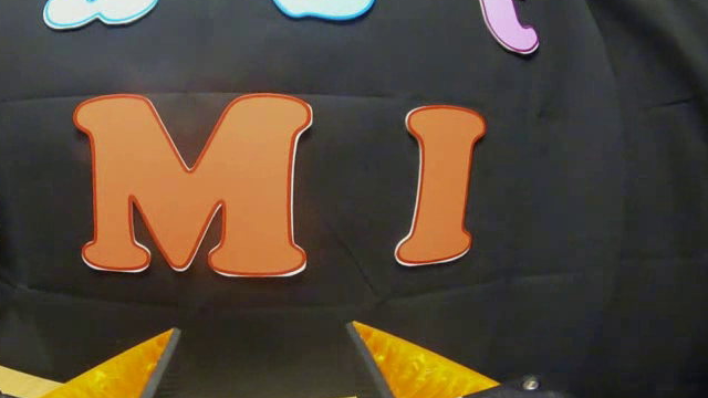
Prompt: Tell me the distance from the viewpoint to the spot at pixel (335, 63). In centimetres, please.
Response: roughly 48.0 cm

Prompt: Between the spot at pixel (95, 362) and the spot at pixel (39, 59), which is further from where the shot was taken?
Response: the spot at pixel (95, 362)

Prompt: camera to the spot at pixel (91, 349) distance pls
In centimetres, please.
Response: roughly 46.9 cm

